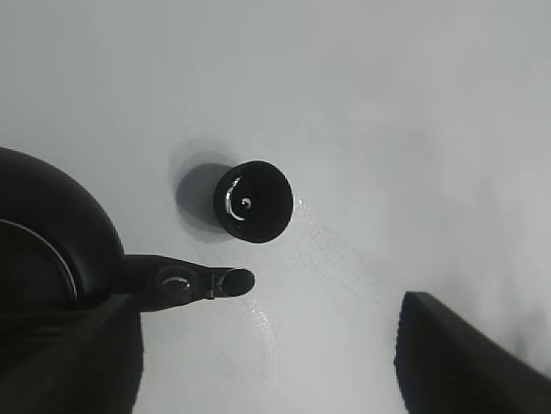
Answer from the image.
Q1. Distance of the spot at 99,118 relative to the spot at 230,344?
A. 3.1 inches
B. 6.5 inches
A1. B

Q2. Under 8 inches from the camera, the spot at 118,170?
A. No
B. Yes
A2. A

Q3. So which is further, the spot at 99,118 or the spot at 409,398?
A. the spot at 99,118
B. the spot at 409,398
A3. A

